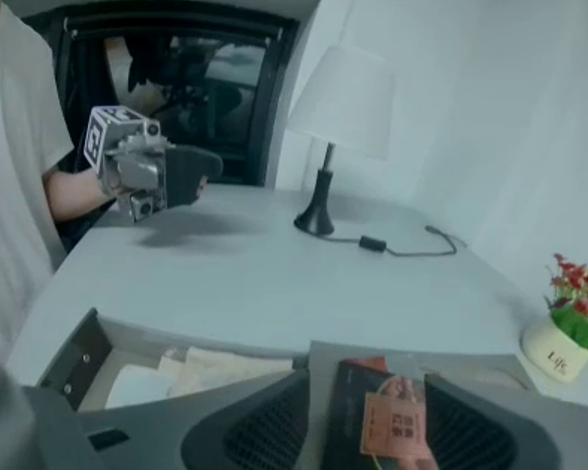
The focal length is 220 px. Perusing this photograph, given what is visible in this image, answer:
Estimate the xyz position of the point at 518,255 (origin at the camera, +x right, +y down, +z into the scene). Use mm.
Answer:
(740, 48, 507)

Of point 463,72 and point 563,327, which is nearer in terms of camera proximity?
point 563,327

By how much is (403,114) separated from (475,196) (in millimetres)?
415

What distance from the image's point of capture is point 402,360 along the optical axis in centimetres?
15.6

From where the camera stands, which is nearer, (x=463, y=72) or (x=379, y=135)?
(x=379, y=135)

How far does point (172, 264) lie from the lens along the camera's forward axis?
36.1cm

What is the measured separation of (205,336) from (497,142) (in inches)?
36.56

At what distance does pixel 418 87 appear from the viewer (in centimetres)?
70.4

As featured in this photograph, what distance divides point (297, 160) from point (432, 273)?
0.55 meters

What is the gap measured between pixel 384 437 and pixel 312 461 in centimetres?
4.8

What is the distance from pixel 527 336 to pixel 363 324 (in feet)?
1.05

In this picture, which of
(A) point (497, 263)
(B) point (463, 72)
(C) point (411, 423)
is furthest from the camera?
(B) point (463, 72)

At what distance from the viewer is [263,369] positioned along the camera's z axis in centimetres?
16.5

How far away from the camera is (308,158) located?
0.77m

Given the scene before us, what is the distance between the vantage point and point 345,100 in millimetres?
354

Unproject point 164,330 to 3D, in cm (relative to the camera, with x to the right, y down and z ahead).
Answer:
(-15.6, 10.4, 24.8)

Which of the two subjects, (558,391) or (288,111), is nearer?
(558,391)

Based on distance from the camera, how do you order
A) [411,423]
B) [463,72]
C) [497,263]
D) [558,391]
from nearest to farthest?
[411,423] → [558,391] → [497,263] → [463,72]

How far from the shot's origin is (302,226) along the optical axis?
1.727 feet

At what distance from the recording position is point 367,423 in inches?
4.36

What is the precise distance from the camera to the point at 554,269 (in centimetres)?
42.8

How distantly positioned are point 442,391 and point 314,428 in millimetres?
91

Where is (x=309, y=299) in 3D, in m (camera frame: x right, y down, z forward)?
(0.020, 0.093, 0.322)
